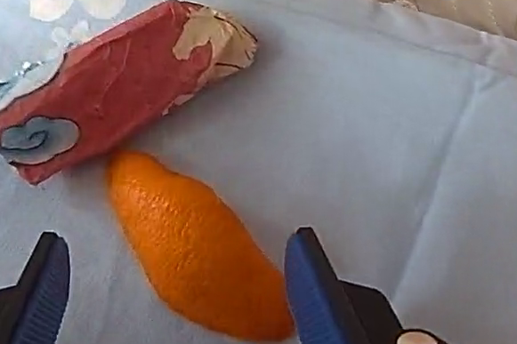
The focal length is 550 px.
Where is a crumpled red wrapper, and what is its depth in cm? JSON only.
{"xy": [119, 89], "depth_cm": 16.4}
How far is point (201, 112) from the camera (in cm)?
17.5
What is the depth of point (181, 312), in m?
0.137
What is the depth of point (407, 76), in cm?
17.0
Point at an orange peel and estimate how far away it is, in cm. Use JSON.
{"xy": [199, 260], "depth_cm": 13.4}
